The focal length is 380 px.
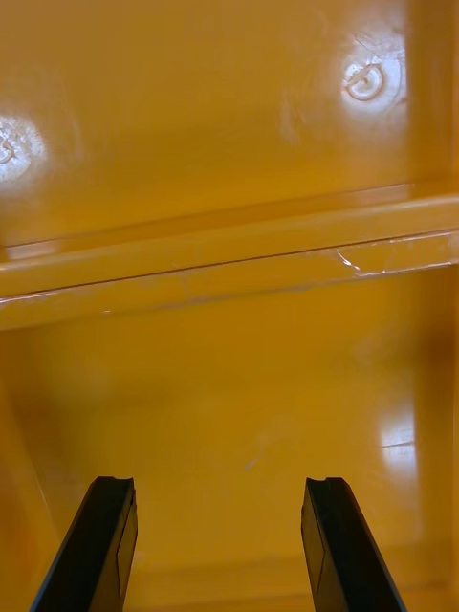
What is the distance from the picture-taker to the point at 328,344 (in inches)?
9.55

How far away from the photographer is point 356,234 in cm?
16.2

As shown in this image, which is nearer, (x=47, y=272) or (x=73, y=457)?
(x=47, y=272)

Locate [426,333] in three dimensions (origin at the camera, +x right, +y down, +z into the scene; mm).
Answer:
(130, 18, 239)

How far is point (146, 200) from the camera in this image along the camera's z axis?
0.221m

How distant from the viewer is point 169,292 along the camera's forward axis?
171mm

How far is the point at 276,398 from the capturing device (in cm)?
25.3

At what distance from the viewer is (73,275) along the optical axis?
0.170 m

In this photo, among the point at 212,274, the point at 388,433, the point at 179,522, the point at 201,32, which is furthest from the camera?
the point at 179,522

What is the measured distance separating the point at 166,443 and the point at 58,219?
16.4cm

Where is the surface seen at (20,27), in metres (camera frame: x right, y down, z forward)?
(-0.106, -0.147, 0.197)

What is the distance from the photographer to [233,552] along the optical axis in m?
0.290

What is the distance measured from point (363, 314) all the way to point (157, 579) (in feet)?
0.865

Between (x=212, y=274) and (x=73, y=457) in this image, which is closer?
(x=212, y=274)

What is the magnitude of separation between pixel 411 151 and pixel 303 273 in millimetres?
111

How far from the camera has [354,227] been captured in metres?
0.161

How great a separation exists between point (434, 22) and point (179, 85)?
0.136 meters

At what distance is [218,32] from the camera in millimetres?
196

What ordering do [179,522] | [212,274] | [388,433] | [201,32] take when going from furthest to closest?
1. [179,522]
2. [388,433]
3. [201,32]
4. [212,274]

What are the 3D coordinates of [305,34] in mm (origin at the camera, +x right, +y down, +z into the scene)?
(44, -142, 196)

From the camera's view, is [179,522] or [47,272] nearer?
[47,272]

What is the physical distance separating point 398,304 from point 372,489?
0.457 feet

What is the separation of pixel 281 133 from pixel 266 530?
27.6 centimetres
